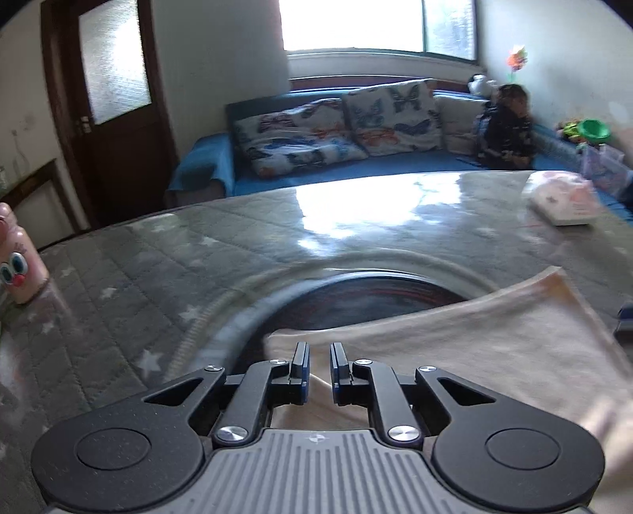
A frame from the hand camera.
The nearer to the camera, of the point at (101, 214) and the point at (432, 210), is the point at (432, 210).
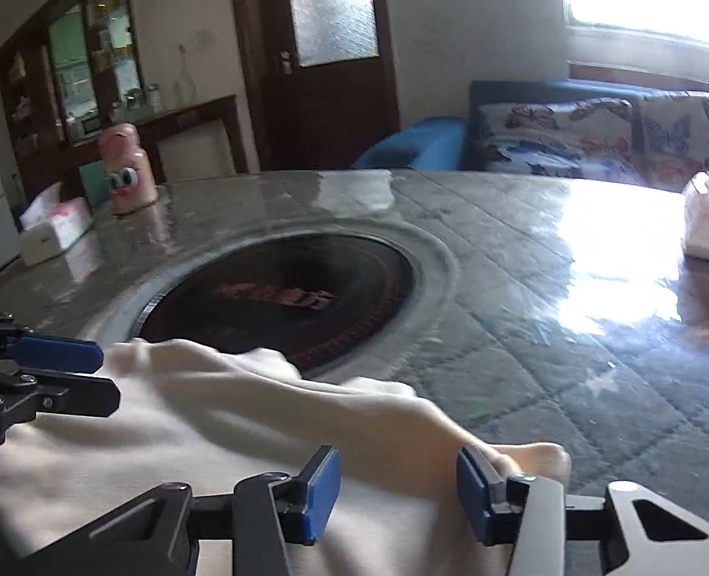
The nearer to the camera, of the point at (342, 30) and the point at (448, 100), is the point at (448, 100).
